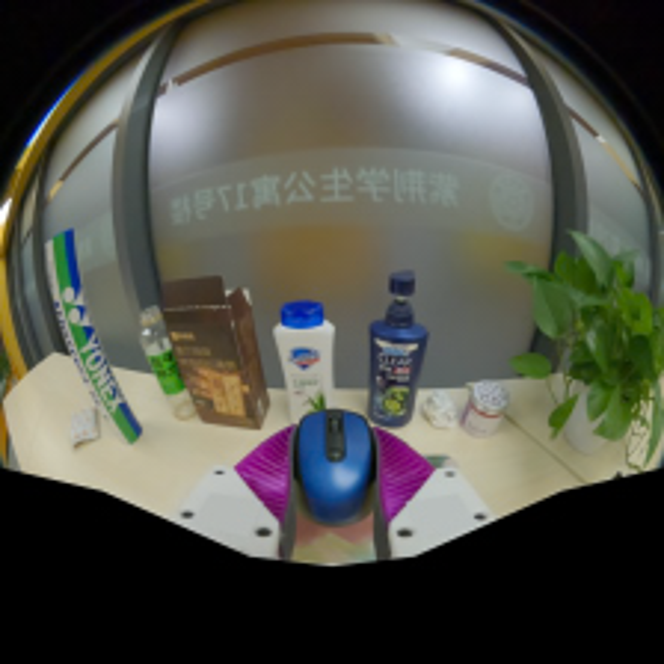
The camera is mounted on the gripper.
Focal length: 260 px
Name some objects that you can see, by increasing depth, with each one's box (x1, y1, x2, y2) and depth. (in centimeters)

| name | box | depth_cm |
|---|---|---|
| brown cardboard box | [163, 276, 270, 430] | 31.3 |
| dark blue shampoo bottle | [368, 270, 427, 427] | 32.1 |
| white bottle with blue cap | [273, 299, 335, 424] | 32.1 |
| small white jar | [459, 382, 510, 439] | 32.7 |
| clear green-label bottle | [139, 308, 196, 418] | 34.2 |
| crumpled white paper | [424, 388, 459, 427] | 38.1 |

